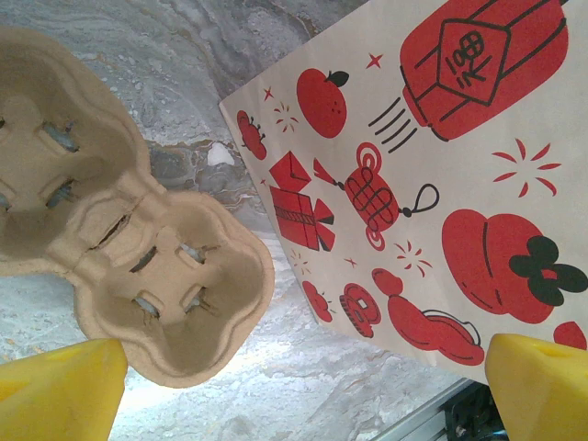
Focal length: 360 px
<question>Quick one: depth of the spot at pixel column 20, row 86?</question>
<answer>193mm</answer>
<question>For this photo, is the spot at pixel column 349, row 182 or the spot at pixel column 186, row 55 closer to the camera?</question>
<answer>the spot at pixel column 349, row 182</answer>
<question>What's the depth of the spot at pixel column 565, row 270 in this frame?</question>
<answer>138mm</answer>
<question>What is the true 3D distance from the spot at pixel column 20, row 86 to the spot at pixel column 226, row 360?</question>
<answer>195mm</answer>
<question>Give the depth of the spot at pixel column 282, row 378 relative to the camera.</question>
<answer>306mm</answer>
<question>distance camera the spot at pixel column 324, row 140</question>
<answer>206mm</answer>
<question>What is the distance between the camera and the spot at pixel column 226, row 360?</question>
<answer>226mm</answer>
<question>Could you tell me how far apart the spot at pixel column 186, row 55 and the spot at pixel column 324, row 140 really are?</question>
<answer>136mm</answer>
